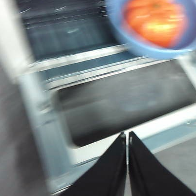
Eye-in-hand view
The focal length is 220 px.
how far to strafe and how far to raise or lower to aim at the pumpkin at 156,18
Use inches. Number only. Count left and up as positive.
-1.5, +2.0

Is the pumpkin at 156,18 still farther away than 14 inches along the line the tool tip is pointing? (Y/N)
N

